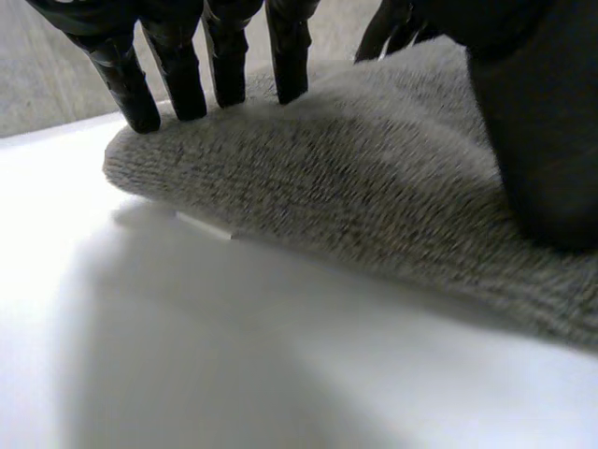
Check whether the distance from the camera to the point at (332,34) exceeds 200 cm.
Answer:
nope
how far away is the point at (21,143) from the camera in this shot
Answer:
approximately 50.1 cm
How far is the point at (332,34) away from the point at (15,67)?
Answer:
approximately 61.9 cm
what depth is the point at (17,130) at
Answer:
approximately 53.7 cm
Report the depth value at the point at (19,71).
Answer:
approximately 52.1 cm
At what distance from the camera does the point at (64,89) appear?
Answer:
approximately 56.1 cm
